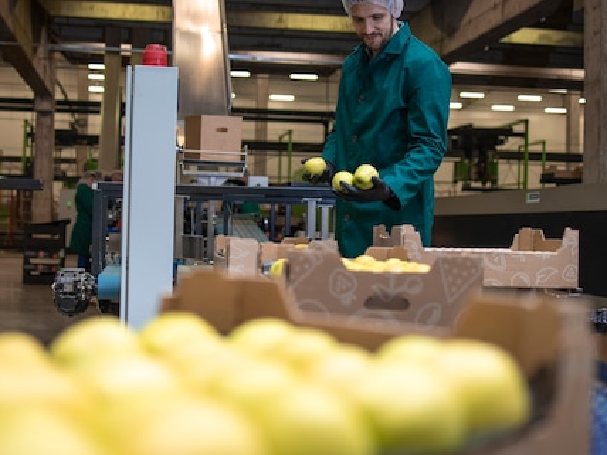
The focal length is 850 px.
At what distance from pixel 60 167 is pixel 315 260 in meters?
22.9

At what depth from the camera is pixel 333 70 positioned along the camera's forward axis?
20.1m

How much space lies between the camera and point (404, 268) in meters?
1.58

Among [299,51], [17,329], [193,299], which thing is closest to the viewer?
[193,299]

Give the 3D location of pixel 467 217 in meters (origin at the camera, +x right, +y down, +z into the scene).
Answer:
(2.05, -0.13, 10.77)

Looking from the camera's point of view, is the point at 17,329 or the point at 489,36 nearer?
the point at 17,329

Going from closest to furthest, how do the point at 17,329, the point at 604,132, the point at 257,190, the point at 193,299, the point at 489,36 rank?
the point at 193,299, the point at 257,190, the point at 17,329, the point at 604,132, the point at 489,36

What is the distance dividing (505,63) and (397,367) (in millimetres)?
16454

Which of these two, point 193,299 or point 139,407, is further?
point 193,299

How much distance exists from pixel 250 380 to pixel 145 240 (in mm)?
1907

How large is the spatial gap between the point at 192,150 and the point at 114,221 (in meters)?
5.26

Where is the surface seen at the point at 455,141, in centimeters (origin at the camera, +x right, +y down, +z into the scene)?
(276, -157, 1557)

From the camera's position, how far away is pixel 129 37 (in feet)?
50.6

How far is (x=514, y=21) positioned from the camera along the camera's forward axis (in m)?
10.4

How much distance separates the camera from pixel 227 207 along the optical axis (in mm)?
5733

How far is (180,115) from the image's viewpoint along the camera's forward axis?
560 centimetres

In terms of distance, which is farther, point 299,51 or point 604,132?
point 299,51

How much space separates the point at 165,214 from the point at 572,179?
9.01 meters

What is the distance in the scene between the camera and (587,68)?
9200 mm

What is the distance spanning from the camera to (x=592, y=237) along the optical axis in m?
7.44

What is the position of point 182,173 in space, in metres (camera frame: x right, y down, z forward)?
(-0.60, -0.27, 4.18)

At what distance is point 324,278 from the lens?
4.25 ft

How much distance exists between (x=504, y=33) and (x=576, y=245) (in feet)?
29.7
